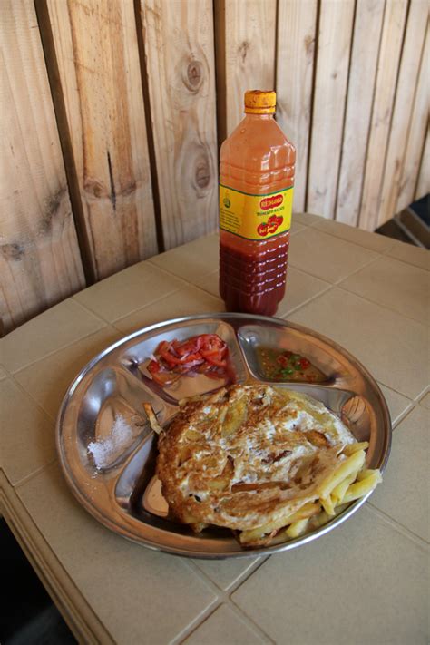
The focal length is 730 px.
- the stainless steel divided plate located at 132,441 width across: 31.5 cm
- the plastic bottle located at 256,210 breadth: 7.8 cm
- true width of the metal plate rim located at 213,554: 27.9 cm
- the plastic bottle located at 256,210 long side: 24.3 cm
